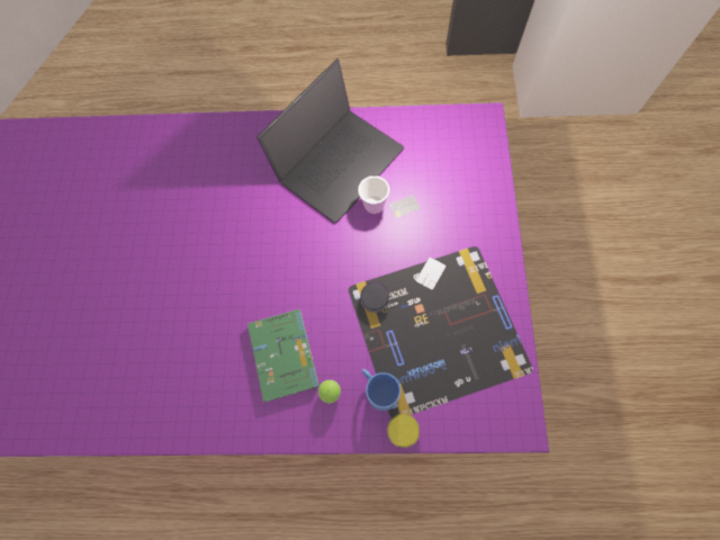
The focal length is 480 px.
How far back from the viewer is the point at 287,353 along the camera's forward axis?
1.357 m

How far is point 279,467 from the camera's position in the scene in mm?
1846

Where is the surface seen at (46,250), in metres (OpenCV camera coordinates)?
(-0.991, -0.062, 1.525)

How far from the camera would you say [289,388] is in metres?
1.324

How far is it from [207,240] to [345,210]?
17.49 inches

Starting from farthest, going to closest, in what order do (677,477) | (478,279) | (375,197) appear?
(677,477) → (375,197) → (478,279)

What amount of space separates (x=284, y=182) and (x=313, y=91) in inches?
11.70

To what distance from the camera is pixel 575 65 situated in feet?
6.640

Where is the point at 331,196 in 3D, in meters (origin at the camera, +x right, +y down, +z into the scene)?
(-0.091, -0.235, 1.537)

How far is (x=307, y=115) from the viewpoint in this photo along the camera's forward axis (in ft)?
4.863

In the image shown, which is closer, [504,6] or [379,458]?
[379,458]

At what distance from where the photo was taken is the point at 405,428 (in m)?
1.266

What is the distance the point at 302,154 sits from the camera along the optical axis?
156.9cm

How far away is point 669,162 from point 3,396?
2.729m

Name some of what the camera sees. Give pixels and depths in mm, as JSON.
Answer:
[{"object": "card", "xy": [404, 206], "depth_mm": 1527}, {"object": "laptop", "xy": [326, 146], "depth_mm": 1600}, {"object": "mug", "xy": [381, 390], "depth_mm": 1331}, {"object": "book", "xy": [282, 356], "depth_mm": 1356}]

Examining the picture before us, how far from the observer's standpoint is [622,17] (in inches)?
70.71

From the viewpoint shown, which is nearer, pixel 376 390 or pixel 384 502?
pixel 376 390

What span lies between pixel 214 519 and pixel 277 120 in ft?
4.749
